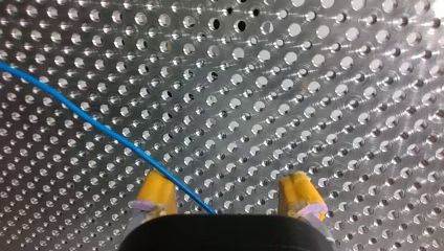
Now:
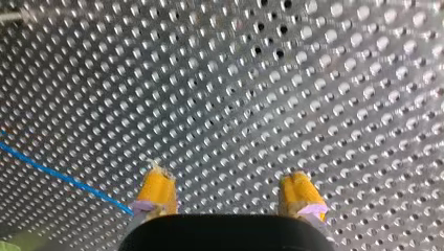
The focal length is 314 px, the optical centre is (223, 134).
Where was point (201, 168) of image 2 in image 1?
[161, 113]
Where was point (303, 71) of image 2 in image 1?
out of view
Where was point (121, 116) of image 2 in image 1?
[54, 52]
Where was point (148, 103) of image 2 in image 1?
[86, 28]
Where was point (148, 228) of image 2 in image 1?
on the gripper
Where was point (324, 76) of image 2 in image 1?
out of view
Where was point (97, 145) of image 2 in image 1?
[28, 99]
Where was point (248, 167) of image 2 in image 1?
[220, 102]
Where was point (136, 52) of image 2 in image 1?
out of view
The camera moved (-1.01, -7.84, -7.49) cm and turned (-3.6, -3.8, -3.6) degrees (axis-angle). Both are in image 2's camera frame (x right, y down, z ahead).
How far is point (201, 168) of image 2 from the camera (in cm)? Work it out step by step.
In image 1: (161, 113)
Lens distortion: small
Corrected for the turn = (161, 113) rotated by (3.6, 3.8, 3.6) degrees = (184, 90)
Shift in y = 90 − 168 = -78 px
Pixels from centre = 90 − 134 = -44 px
Depth = (focal length × move down − pixels from centre × move ahead) ÷ shift = (314 × (-7.84) − (-44) × (-7.49)) ÷ (-78) = (-2461.76 − 329.56) ÷ (-78) = -2791.32 ÷ (-78) = 35.8 cm
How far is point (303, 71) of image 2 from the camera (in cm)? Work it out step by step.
In image 1: out of view, so can't triangulate
Estimated depth ≈ 27.9 cm
